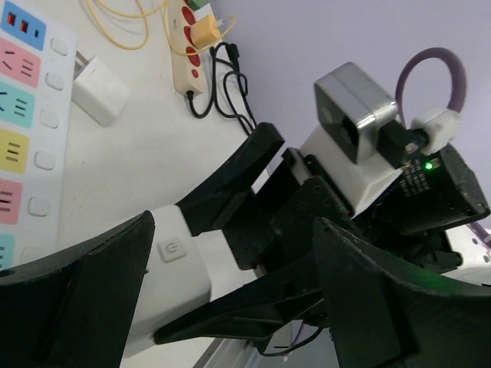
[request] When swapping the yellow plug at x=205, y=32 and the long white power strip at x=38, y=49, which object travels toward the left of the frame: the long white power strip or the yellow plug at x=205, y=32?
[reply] the yellow plug
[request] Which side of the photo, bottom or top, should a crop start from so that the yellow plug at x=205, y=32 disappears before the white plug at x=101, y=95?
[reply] top
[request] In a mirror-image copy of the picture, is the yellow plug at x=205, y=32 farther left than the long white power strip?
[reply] yes
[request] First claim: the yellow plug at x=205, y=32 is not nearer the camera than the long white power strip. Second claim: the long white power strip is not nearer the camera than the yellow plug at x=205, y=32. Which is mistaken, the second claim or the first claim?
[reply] the second claim
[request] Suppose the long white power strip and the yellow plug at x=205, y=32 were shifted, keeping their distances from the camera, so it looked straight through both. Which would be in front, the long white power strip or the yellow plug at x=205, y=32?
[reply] the long white power strip
